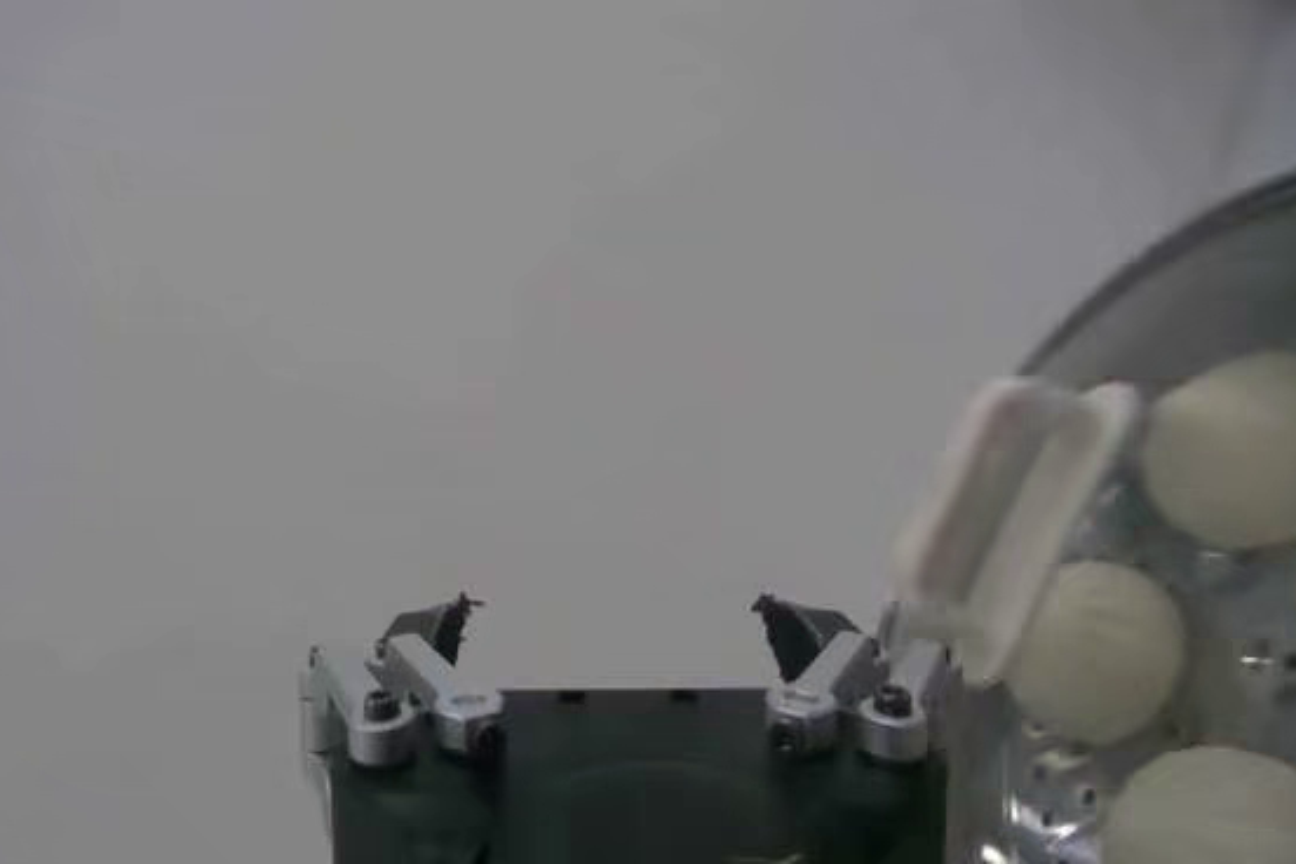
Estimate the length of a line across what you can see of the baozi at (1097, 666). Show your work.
Physical span ≈ 7.5 cm
Edge pixels: (1063, 736), (1144, 574)
Span in pixels = √((1144 − 1063)² + (736 − 574)²) = 181 px
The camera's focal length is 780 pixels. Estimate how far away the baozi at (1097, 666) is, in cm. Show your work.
Distance from the camera = focal length × physical span ÷ span in pixels = 780 × 7.5 ÷ 181 = 32.3 cm
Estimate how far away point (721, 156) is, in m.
0.672
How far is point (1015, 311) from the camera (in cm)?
67.4
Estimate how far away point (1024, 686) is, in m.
0.337
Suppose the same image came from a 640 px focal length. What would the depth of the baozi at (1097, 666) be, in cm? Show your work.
Distance from the camera = focal length × physical span ÷ span in pixels = 640 × 7.5 ÷ 181 = 26.5 cm
